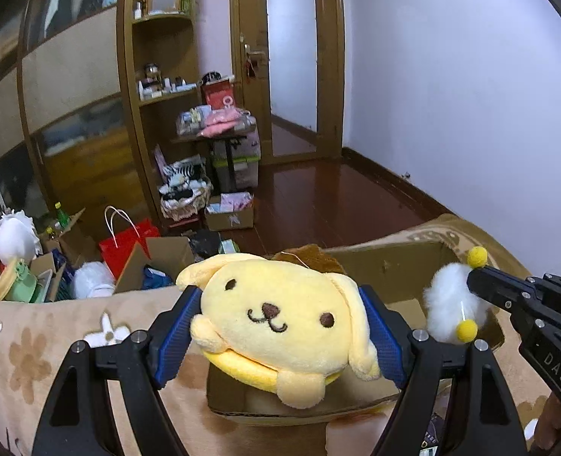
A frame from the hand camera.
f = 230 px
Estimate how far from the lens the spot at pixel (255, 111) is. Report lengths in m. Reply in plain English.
The camera depth at the spot at pixel (255, 111) is 1.59 metres.
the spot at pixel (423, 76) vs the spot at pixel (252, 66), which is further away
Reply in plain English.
Between the spot at pixel (423, 76) and the spot at pixel (252, 66), the greater distance from the camera belongs to the spot at pixel (252, 66).
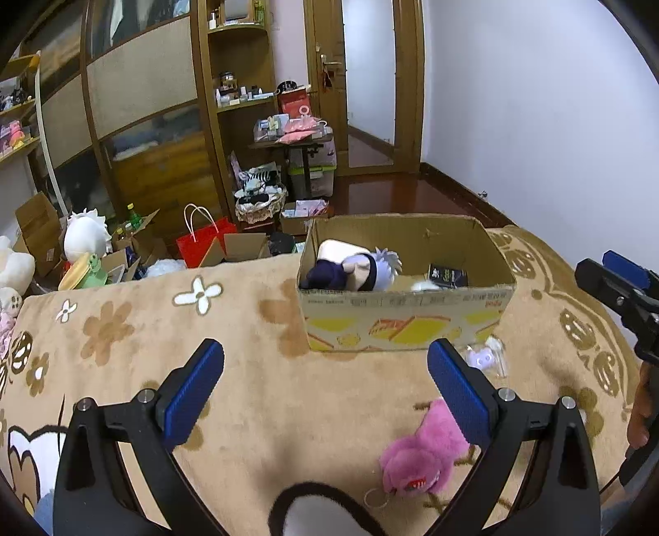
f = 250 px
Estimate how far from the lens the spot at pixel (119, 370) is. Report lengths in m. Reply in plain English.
The camera depth at the spot at pixel (119, 370) is 0.27 metres.
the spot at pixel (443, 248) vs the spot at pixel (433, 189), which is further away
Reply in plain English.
Between the spot at pixel (443, 248) and the spot at pixel (433, 189), the greater distance from the camera belongs to the spot at pixel (433, 189).
